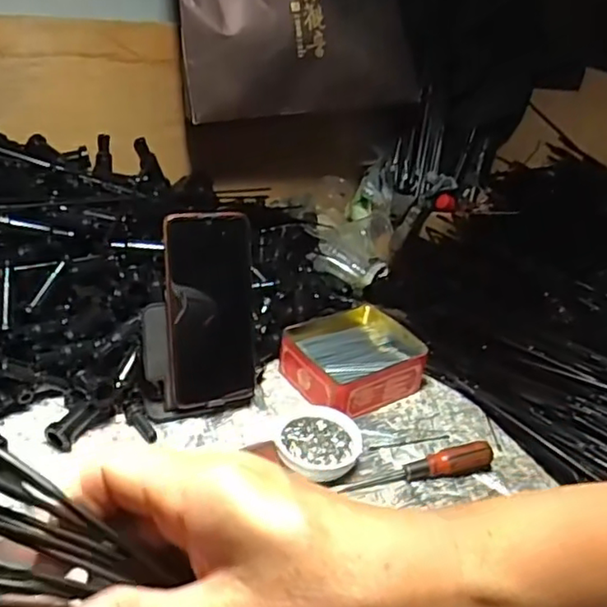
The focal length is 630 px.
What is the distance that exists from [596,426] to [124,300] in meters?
0.468

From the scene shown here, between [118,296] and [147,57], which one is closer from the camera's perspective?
[118,296]

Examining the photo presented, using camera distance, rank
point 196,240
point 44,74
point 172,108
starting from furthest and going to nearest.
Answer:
point 172,108 > point 44,74 > point 196,240

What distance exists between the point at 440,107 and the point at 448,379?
399 millimetres

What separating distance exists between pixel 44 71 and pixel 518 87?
638 millimetres

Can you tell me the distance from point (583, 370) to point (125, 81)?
597 mm

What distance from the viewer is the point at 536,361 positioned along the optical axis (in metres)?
0.661

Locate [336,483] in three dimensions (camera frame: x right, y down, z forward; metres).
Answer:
(0.028, 0.151, 0.529)

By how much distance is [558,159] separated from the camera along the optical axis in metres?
0.887

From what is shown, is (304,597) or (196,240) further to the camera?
(196,240)

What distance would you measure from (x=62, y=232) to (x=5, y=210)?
0.055 metres

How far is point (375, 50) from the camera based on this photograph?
0.742 meters

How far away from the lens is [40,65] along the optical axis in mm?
687

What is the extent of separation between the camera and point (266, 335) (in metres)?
0.638

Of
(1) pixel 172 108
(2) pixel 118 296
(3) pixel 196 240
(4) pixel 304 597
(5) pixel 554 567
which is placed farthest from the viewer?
(1) pixel 172 108

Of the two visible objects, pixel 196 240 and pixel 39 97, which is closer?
pixel 196 240

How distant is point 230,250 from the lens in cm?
56.1

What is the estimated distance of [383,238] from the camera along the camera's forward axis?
2.848 ft

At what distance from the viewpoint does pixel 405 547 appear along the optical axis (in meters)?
0.185

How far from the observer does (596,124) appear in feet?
2.787

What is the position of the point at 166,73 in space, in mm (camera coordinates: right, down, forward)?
(-162, -273, 749)

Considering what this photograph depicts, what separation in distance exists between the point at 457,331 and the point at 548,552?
0.532 m

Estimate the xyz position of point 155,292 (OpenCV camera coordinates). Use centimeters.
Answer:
(-14.1, -1.1, 59.8)
